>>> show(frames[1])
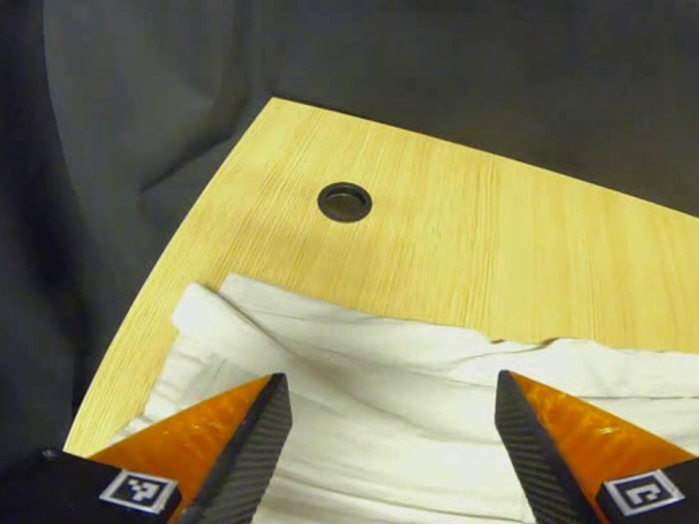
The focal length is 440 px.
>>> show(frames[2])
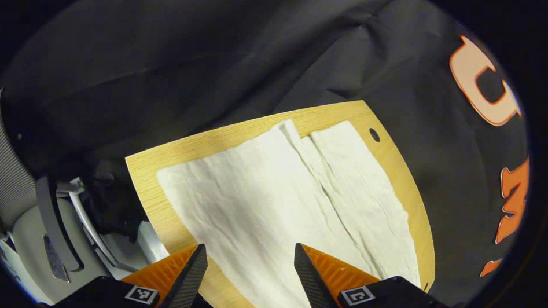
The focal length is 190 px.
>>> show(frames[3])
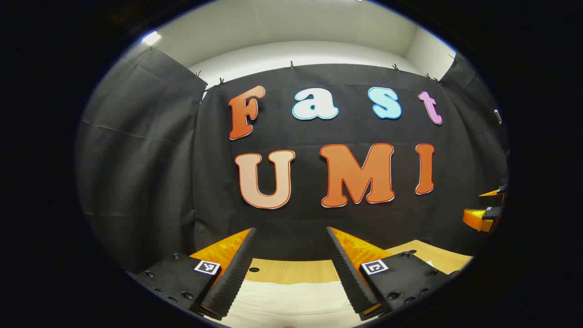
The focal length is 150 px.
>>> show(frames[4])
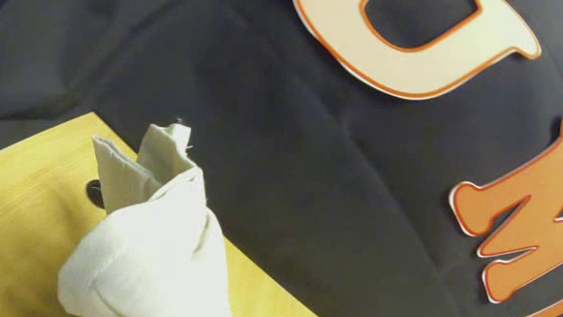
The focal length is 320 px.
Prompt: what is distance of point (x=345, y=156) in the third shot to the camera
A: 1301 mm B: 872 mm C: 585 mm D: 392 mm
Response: C: 585 mm

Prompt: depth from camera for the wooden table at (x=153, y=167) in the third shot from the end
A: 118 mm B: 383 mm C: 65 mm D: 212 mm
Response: D: 212 mm

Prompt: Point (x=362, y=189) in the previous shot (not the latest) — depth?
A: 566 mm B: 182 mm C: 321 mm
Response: A: 566 mm

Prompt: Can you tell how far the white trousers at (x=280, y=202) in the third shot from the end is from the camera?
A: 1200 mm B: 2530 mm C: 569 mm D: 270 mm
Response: D: 270 mm

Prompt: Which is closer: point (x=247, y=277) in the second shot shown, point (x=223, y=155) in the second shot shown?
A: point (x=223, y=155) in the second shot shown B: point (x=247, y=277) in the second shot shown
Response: B: point (x=247, y=277) in the second shot shown

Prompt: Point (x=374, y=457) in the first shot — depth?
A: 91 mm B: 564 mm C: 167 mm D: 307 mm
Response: D: 307 mm

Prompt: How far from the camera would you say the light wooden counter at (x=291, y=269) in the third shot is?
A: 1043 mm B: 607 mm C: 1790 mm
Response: B: 607 mm

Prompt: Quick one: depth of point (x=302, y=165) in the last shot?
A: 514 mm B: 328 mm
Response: A: 514 mm

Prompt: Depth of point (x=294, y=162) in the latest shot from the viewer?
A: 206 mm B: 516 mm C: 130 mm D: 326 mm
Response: B: 516 mm

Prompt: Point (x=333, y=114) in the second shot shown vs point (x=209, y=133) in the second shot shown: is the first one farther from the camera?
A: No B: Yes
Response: B: Yes

